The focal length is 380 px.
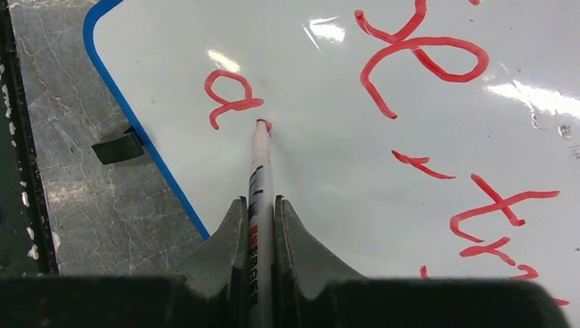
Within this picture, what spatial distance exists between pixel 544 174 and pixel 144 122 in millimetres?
190

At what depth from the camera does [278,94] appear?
174 mm

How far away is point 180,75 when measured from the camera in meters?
0.182

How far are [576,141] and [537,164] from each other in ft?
0.051

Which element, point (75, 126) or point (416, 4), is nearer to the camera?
point (416, 4)

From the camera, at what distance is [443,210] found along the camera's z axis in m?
0.180

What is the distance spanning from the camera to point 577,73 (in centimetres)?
14.0

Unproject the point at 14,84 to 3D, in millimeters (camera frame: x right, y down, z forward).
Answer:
(-152, -44, 199)

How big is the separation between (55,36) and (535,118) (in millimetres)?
238

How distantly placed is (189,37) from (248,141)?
5.6 centimetres

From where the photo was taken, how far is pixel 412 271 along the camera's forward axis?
0.202 meters

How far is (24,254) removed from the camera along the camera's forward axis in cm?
21.4

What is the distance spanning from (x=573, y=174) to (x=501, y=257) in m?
0.050

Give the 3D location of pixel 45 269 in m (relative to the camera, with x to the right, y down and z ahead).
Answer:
(-0.149, 0.065, 0.220)

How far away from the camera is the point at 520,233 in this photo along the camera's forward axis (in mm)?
175

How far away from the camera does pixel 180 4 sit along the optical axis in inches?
6.49

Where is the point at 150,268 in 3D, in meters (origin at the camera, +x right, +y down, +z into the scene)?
(-0.093, 0.070, 0.245)

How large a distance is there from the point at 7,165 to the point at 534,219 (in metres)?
0.270

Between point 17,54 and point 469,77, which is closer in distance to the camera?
point 469,77

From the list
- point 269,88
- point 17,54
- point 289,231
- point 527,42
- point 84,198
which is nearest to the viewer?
point 289,231

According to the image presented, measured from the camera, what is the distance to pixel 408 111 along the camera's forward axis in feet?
0.534

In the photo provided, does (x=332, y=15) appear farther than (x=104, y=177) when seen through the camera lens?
No

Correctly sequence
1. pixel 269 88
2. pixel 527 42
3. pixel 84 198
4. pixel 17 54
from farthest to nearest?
pixel 84 198 → pixel 17 54 → pixel 269 88 → pixel 527 42
